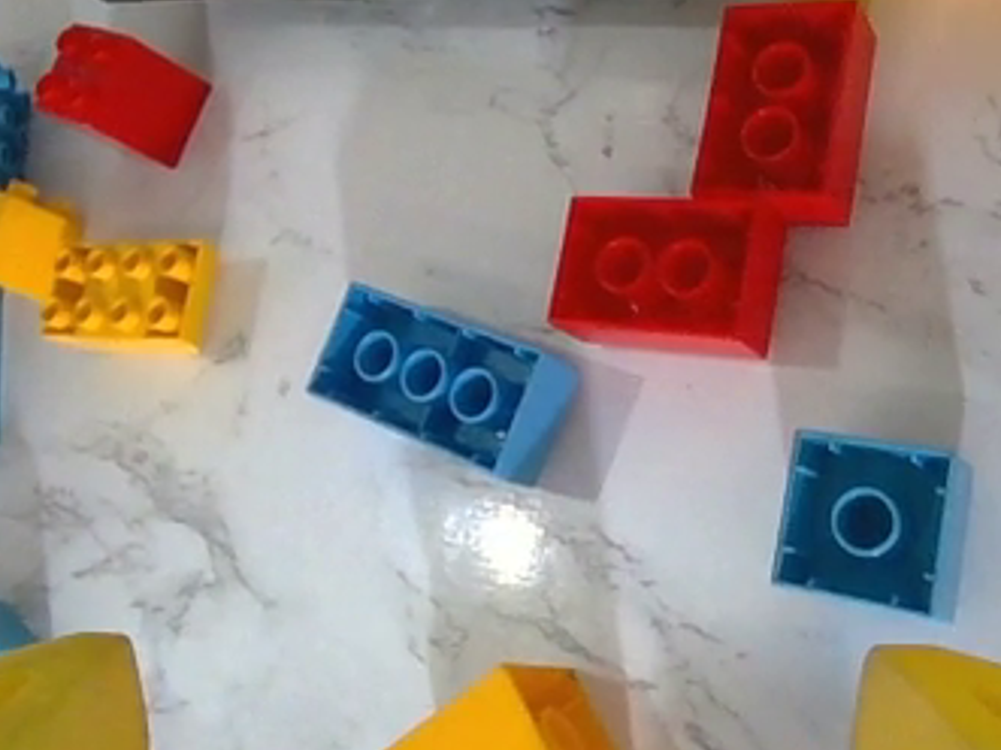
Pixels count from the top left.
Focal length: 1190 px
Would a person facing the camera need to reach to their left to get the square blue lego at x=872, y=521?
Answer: yes
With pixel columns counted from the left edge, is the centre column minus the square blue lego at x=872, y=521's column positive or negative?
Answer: negative
